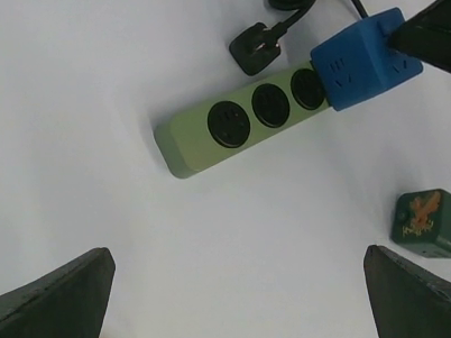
Compared to the blue cube at <356, 64>, is the plug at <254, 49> more to the left or to the right in this photo? Answer: Left.
If the robot picked up the dark green cube adapter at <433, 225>, would it need to carry it left or right to reach the plug? Answer: Left.
To put the dark green cube adapter at the blue cube at <356, 64>, which way in the frame must it move? Answer with up or down. Answer: Up.
Is the plug located up or down from the dark green cube adapter, as seen in the picture? Answer: Up.
